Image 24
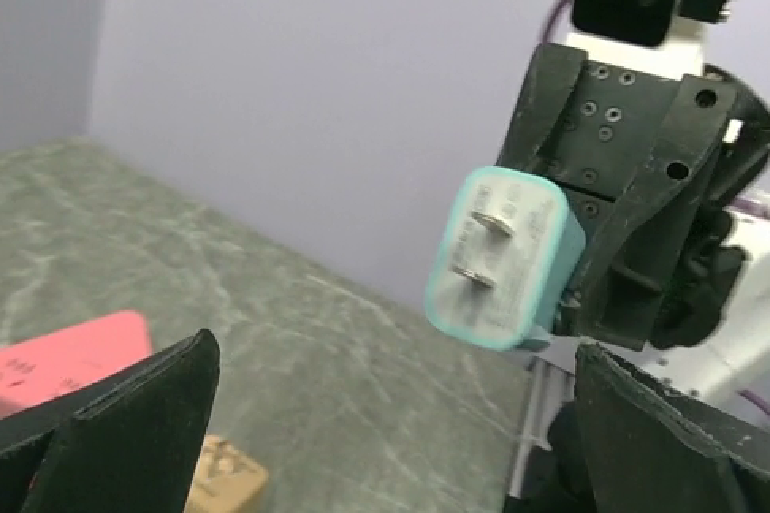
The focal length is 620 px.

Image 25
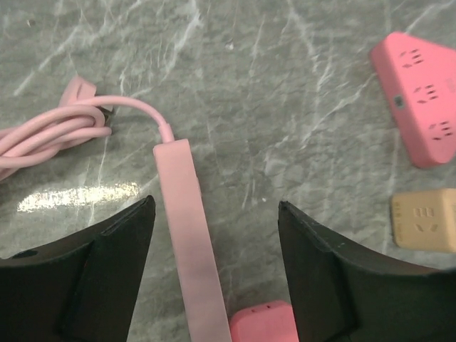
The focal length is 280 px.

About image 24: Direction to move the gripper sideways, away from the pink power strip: right.
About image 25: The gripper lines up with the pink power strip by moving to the right.
